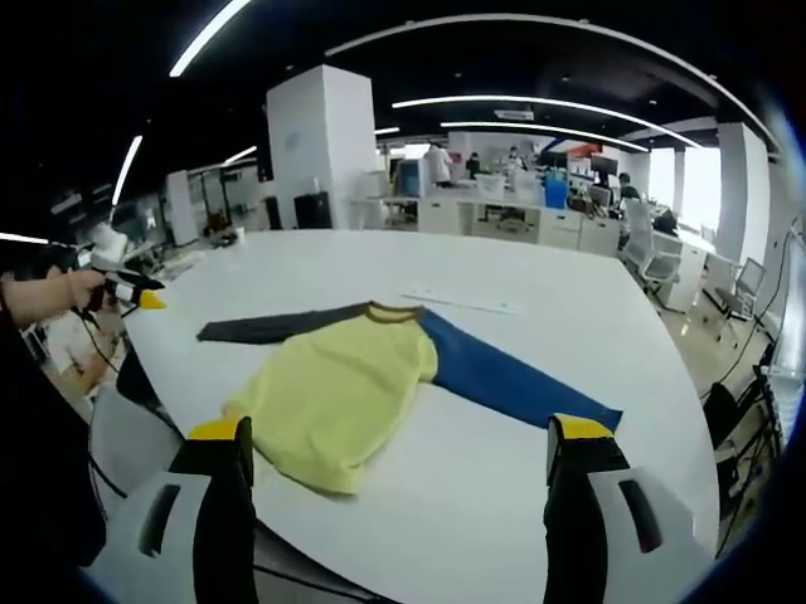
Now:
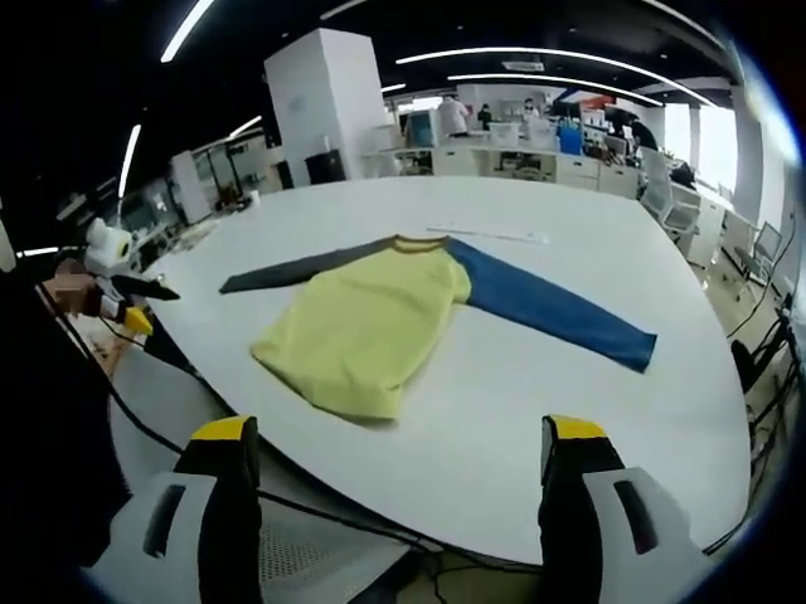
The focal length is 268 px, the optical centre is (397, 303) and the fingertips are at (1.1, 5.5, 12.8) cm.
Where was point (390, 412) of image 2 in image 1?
[351, 487]
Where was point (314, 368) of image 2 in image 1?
[282, 437]
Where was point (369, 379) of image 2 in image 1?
[332, 455]
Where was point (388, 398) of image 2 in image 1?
[349, 475]
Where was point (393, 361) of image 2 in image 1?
[355, 439]
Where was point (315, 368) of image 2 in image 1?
[283, 437]
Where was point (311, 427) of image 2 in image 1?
[279, 491]
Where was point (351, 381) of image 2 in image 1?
[316, 455]
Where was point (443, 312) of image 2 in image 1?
[408, 392]
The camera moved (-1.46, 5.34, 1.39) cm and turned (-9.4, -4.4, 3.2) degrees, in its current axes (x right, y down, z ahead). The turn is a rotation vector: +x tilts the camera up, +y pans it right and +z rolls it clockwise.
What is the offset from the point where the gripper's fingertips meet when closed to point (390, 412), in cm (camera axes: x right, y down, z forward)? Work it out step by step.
In image 1: (351, 487)
Lens distortion: too large to triangulate
Estimated depth: about 27.1 cm
Right of the camera: about -0.8 cm
Down from the camera: about 11.7 cm
Offset = (right, down, depth) - fingertips = (-0.8, 11.7, 27.1) - (1.1, 5.5, 12.8) = (-1.9, 6.2, 14.3) cm
Would closing now pinch that exact spot? no
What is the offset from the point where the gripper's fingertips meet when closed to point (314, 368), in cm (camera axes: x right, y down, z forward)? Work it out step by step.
In image 1: (282, 437)
Lens distortion: too large to triangulate
Estimated depth: about 34.0 cm
Right of the camera: about -11.3 cm
Down from the camera: about 8.7 cm
Offset = (right, down, depth) - fingertips = (-11.3, 8.7, 34.0) - (1.1, 5.5, 12.8) = (-12.4, 3.2, 21.2) cm
Would closing now pinch that exact spot? no
